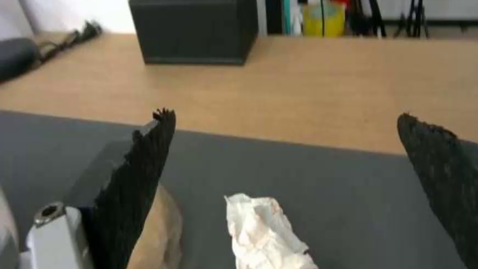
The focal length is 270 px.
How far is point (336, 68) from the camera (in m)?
0.44
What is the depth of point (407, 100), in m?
0.38
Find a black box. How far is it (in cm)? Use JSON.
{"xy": [195, 15], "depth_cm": 44.1}
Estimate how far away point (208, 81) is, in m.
0.45
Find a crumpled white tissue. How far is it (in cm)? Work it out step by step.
Location: (269, 246)
Endpoints: (231, 247), (300, 240)
Span in pixels = √((300 − 231)² + (247 − 240)²) = 69 px
Real span ≈ 5.7 cm
Depth = focal length × real span / span in pixels = 270 × 5.7 / 69 = 22.3 cm
